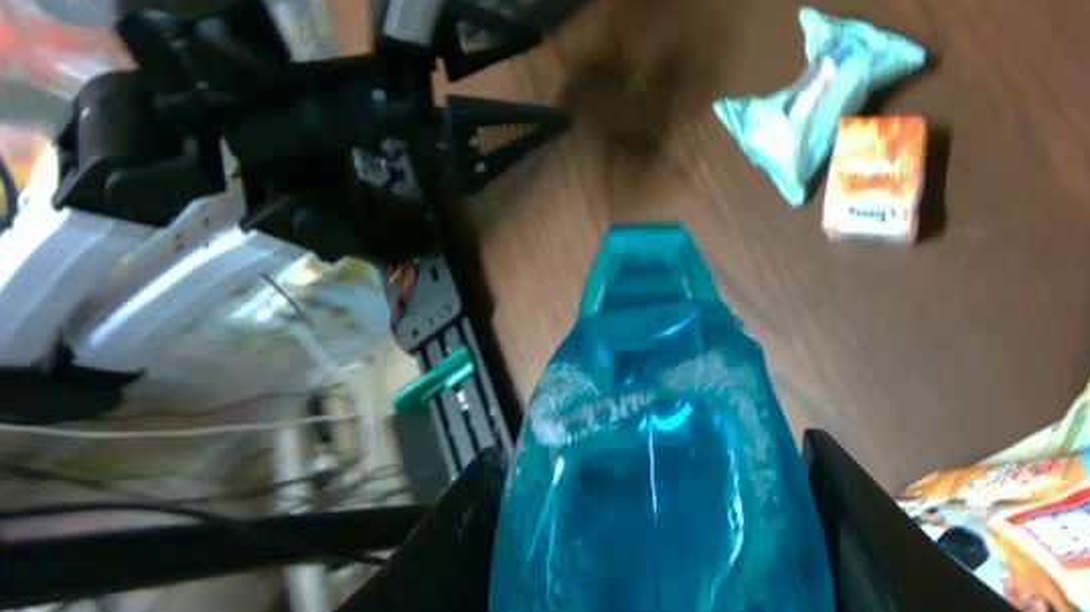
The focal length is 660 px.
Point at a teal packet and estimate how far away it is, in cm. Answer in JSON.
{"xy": [783, 126], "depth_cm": 41.4}
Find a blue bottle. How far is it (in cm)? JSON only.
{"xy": [627, 491], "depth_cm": 7.3}
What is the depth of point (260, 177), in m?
0.436
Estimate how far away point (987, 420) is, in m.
0.358
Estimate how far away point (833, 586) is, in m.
0.076
